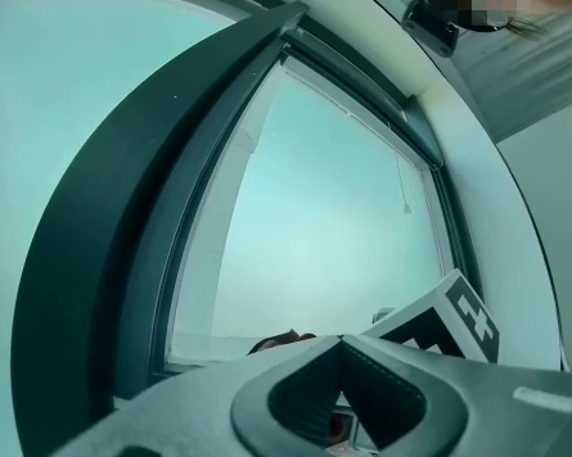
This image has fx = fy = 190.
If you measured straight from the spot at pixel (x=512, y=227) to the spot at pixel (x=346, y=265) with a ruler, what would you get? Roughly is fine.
~68 centimetres

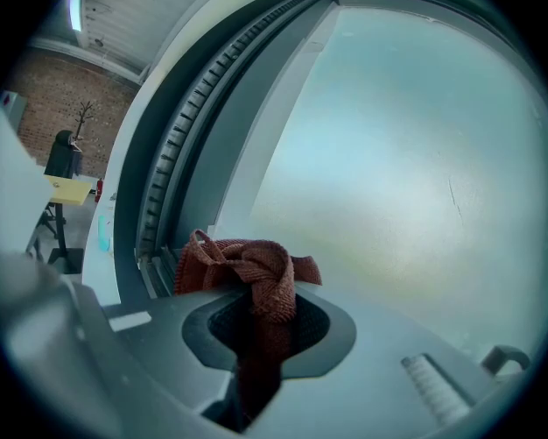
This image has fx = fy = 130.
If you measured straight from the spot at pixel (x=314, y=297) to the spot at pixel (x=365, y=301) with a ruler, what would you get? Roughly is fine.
~5 centimetres

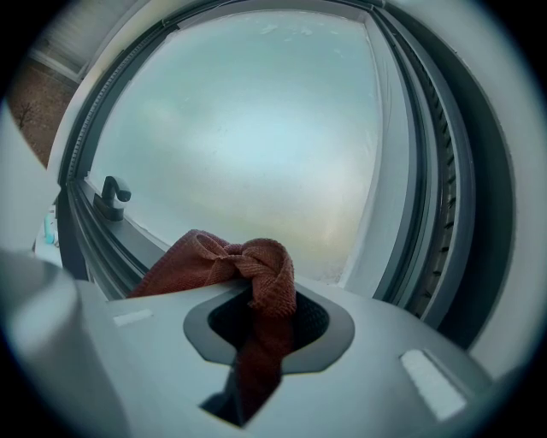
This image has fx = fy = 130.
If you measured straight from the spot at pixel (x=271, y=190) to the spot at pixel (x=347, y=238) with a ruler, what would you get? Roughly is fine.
~9 centimetres

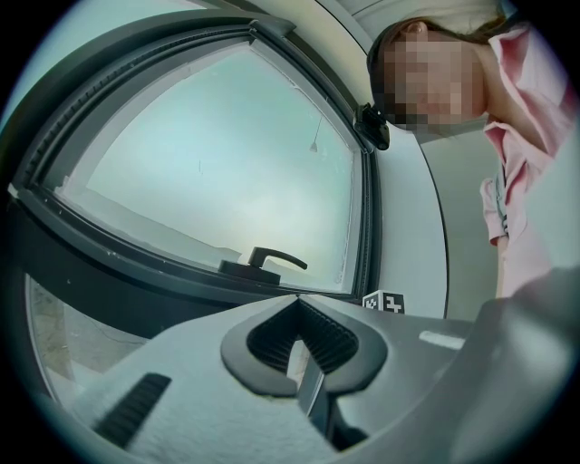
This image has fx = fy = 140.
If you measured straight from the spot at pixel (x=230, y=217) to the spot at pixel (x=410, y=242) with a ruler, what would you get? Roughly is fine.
~61 centimetres

